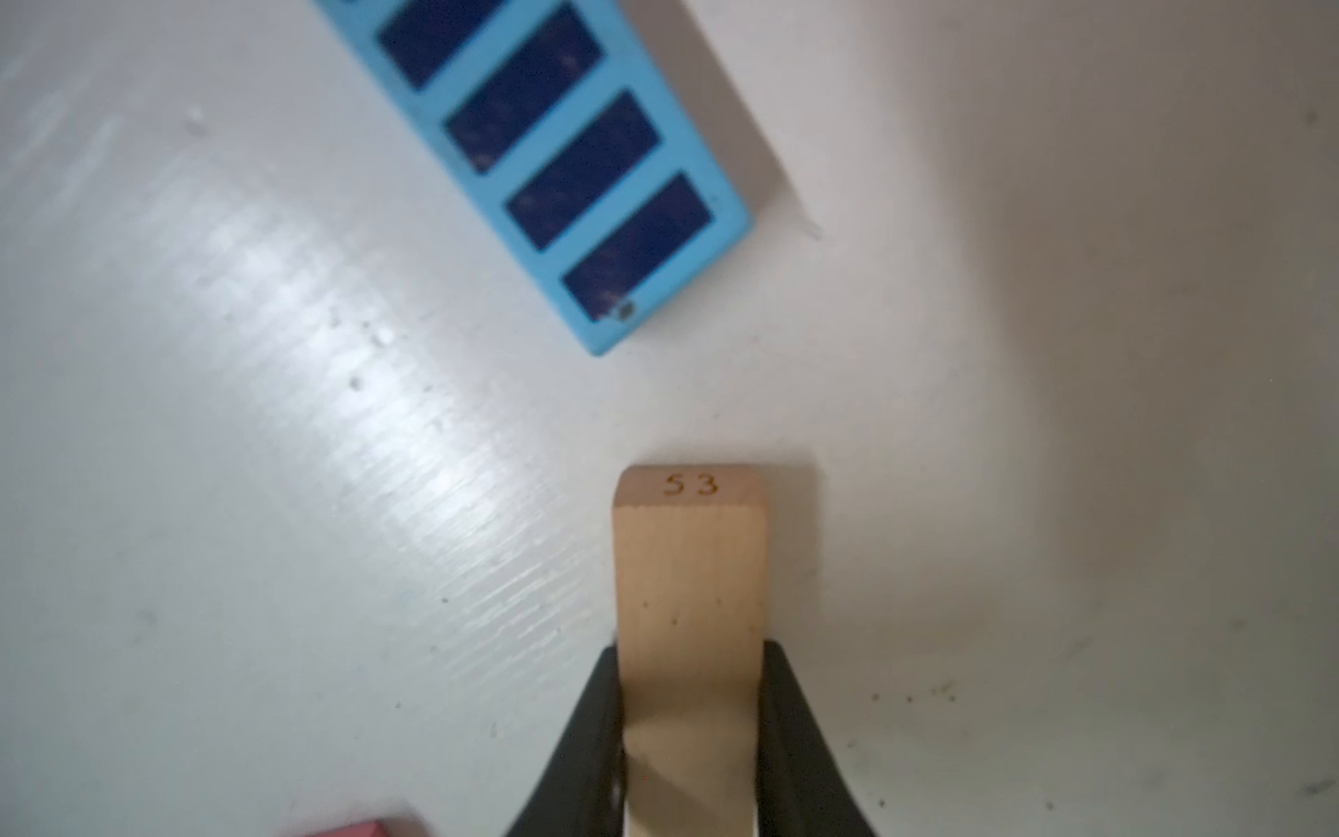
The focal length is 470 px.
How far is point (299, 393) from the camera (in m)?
0.080
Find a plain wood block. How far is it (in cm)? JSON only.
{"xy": [687, 566], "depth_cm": 7.4}
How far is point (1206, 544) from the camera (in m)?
0.103
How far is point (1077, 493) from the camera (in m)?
0.097
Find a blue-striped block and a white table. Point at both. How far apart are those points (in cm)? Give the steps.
Blue-striped block: pixel (572, 168), depth ≈ 6.0 cm
White table: pixel (217, 434), depth ≈ 8.2 cm
Offset in the image plane ≈ 7.5 cm
Depth offset = 8.2 - 6.0 = 2.2 cm
Distance = √(offset in the image plane² + depth offset²) = √(7.5² + 2.2²) = 7.8 cm
